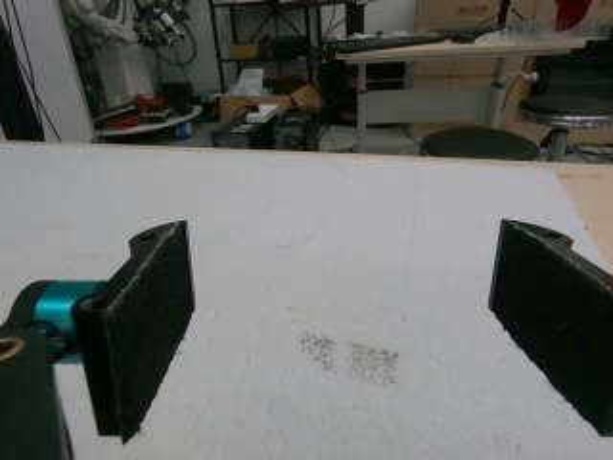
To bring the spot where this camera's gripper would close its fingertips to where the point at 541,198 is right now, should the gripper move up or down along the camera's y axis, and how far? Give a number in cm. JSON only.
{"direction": "up", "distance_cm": 3.3}

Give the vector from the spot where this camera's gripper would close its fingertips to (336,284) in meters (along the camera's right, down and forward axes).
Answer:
(0.012, 0.028, 0.152)

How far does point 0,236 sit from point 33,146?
0.309 meters

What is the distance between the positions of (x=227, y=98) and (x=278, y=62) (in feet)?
2.279

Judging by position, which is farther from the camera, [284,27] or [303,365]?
[284,27]

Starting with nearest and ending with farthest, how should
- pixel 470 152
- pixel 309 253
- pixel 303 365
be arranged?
pixel 303 365
pixel 309 253
pixel 470 152

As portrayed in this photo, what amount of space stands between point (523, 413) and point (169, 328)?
16.1 cm

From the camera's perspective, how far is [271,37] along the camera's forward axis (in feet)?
10.487

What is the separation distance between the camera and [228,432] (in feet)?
0.580

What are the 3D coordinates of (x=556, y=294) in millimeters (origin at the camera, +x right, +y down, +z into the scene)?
(49, 13, 83)

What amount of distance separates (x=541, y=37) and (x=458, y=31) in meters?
0.314

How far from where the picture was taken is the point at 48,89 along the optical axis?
2138 mm

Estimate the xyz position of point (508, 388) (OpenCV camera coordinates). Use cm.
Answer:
(9.1, 7.1, 18.9)

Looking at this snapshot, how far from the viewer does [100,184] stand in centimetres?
43.9

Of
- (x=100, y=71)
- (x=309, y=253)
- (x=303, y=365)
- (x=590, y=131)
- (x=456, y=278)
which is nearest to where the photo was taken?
(x=303, y=365)

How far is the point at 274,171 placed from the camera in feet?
1.460

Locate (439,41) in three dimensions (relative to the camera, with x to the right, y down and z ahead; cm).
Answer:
(48.4, -68.7, 151.7)

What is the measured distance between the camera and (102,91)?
2922mm

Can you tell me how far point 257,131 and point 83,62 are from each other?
5.719 feet

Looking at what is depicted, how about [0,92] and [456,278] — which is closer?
[456,278]

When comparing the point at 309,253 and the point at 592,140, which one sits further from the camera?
the point at 592,140

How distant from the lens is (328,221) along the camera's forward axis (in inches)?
13.35

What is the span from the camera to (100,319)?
0.064 metres

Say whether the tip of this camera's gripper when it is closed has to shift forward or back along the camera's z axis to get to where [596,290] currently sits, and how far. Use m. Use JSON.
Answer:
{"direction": "back", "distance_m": 0.040}

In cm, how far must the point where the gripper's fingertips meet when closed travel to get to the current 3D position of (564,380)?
5.8

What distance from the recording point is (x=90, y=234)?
34.0 cm

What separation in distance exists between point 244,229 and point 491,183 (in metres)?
0.233
